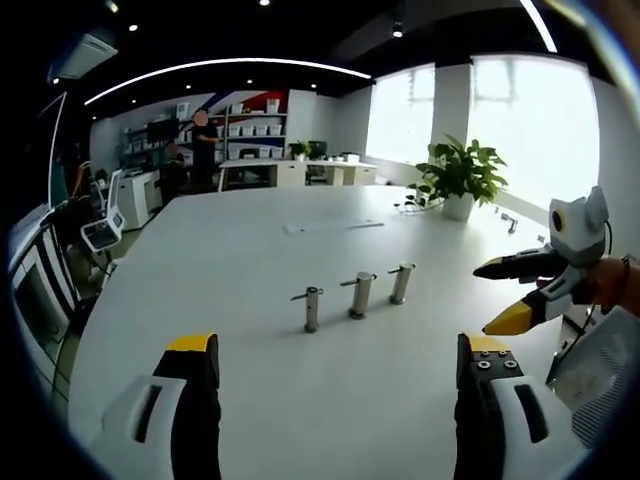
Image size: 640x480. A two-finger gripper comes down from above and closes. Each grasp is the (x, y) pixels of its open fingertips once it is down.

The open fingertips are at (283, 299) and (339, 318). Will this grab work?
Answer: Yes

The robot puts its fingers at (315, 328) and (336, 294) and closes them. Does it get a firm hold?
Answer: No

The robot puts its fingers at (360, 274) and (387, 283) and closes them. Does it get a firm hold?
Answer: No

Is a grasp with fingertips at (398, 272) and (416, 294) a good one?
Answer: Yes

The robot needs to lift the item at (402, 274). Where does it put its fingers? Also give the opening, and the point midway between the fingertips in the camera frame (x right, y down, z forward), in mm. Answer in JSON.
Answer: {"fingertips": [[389, 279], [415, 287]], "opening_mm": 43, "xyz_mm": [106, 60, 304]}

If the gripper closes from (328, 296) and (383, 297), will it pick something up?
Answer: Yes

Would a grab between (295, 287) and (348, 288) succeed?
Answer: No

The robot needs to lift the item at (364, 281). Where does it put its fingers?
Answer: [[351, 286], [370, 304]]

